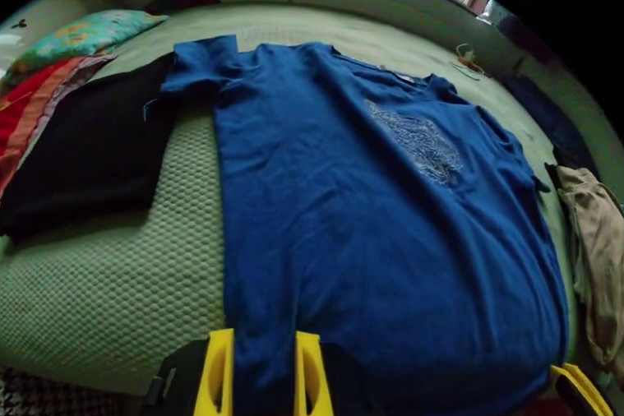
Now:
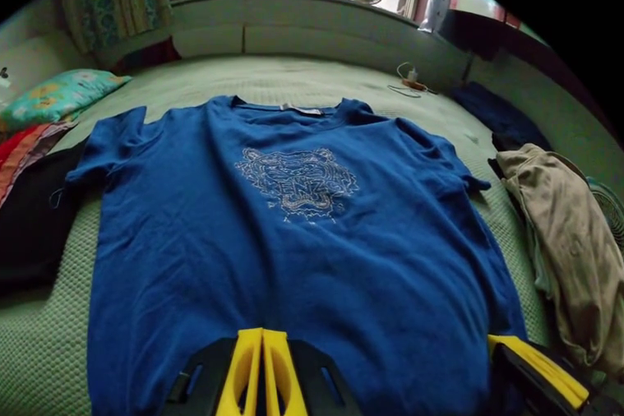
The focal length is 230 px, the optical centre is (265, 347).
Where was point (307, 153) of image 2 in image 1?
[418, 120]
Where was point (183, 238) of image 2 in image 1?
[332, 171]
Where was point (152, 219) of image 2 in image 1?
[288, 145]
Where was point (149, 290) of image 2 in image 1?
[304, 216]
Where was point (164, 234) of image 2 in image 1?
[308, 163]
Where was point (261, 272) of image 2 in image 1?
[411, 222]
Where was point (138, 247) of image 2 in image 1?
[278, 169]
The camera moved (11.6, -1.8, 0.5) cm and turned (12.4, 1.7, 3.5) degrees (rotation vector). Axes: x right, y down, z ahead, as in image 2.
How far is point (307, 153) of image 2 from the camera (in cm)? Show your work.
In image 1: (418, 120)
Lens distortion: too large to triangulate
Depth: about 21.6 cm
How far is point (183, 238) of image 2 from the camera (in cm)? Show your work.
In image 1: (332, 171)
Lens distortion: too large to triangulate
Depth: about 18.3 cm
